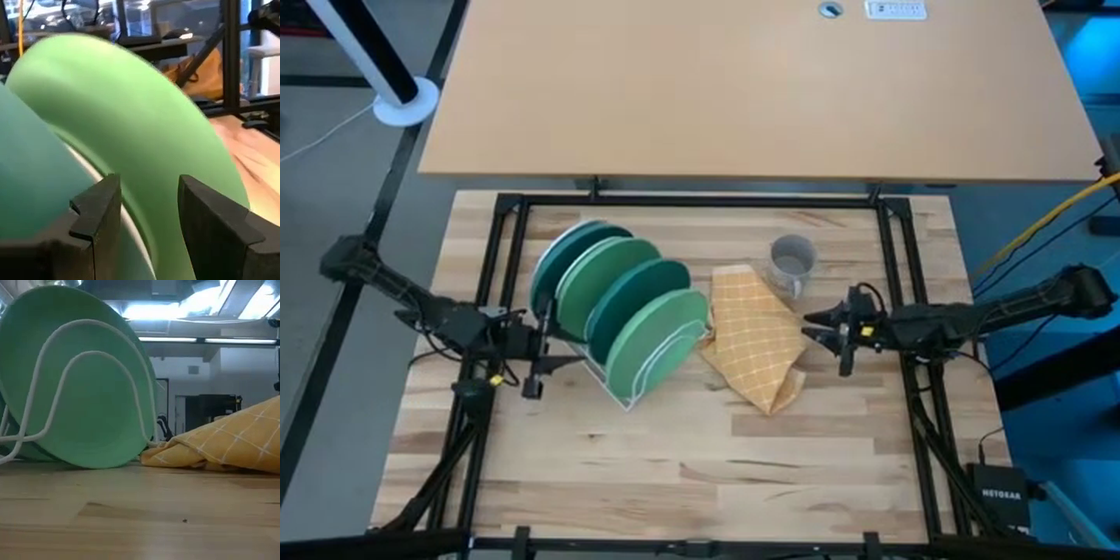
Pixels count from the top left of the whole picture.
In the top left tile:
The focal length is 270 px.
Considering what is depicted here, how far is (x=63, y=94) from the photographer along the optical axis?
0.395 ft

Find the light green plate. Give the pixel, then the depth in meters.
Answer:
[132,114], 0.119 meters

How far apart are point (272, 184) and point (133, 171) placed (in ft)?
1.290

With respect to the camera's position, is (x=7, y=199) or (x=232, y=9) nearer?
(x=7, y=199)

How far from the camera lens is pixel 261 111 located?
32.92 inches

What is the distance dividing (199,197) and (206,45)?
0.720m

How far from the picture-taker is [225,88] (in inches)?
31.31

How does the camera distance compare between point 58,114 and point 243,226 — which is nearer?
point 243,226

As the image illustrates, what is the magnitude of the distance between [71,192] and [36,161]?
16 mm

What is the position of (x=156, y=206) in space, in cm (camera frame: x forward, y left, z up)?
(12.0, -0.7, -2.9)

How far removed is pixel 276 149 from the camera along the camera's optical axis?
0.571 m

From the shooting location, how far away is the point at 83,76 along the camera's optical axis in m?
0.123

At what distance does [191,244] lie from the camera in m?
0.090

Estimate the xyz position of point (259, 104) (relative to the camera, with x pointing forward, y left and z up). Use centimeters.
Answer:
(83.7, -35.0, 10.6)

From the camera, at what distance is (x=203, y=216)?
0.081 m

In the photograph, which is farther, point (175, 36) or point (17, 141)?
point (175, 36)

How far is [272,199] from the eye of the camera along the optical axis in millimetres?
410

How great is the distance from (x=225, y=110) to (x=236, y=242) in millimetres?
790
